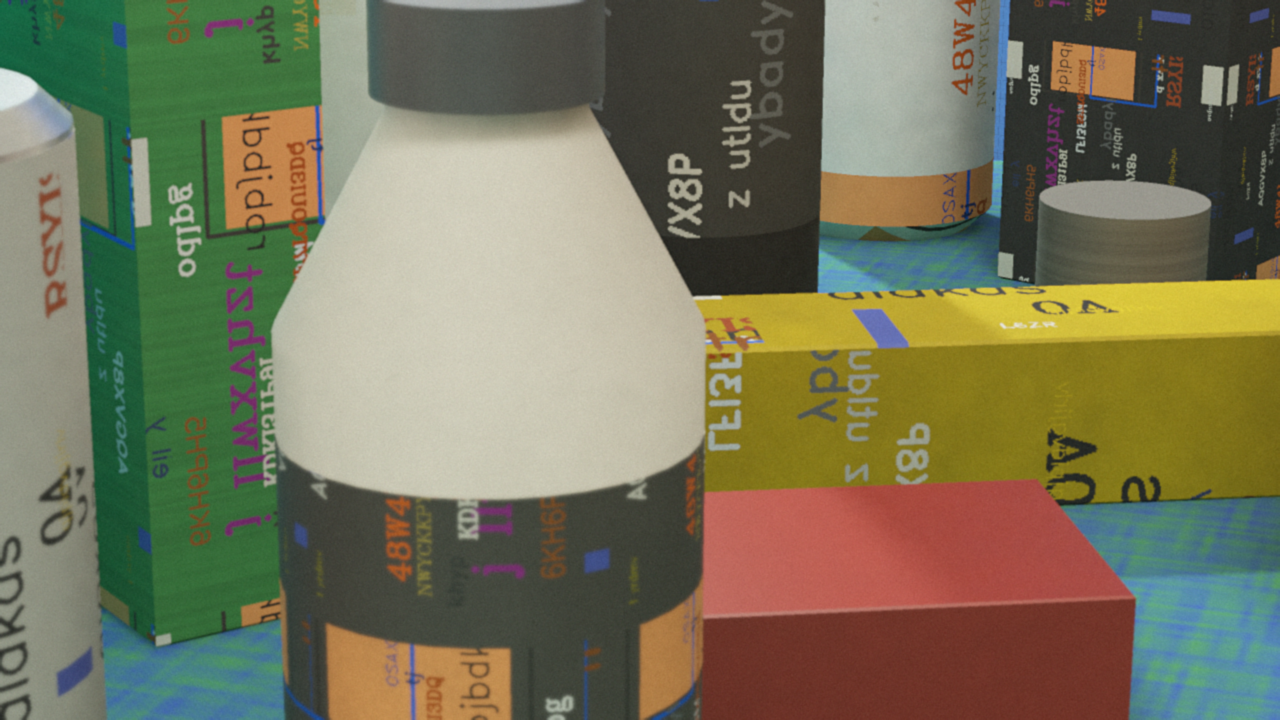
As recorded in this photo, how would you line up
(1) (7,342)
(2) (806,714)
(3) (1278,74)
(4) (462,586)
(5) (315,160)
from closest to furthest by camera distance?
(1) (7,342) → (4) (462,586) → (2) (806,714) → (5) (315,160) → (3) (1278,74)

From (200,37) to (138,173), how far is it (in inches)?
1.04

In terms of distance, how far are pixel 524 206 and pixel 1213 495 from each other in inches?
11.54

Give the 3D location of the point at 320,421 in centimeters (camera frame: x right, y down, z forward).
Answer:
(-4.0, 0.8, 34.0)

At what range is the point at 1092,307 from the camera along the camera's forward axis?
598 mm

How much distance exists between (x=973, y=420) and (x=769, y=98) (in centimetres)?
10.6

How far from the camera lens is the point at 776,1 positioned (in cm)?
63.5

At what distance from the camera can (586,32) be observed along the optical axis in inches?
13.29

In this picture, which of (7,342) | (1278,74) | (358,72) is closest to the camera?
(7,342)

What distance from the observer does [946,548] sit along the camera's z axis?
1.545ft

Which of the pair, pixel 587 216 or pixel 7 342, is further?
pixel 587 216

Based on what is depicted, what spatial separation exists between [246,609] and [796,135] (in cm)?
20.1

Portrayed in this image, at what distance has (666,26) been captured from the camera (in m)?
0.633

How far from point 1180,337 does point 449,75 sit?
283 mm

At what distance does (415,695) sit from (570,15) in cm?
8.7

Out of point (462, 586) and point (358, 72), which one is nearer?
point (462, 586)

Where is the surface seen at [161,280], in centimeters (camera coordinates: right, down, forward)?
(-8.6, -1.4, 49.0)

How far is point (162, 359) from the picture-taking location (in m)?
0.494

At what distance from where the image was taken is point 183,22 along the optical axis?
48.0cm

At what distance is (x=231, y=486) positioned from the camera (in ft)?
1.667

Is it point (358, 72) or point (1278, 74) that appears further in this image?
point (1278, 74)

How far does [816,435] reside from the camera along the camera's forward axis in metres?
0.573

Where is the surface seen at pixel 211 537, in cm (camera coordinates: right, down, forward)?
(-7.9, 3.3, 50.8)
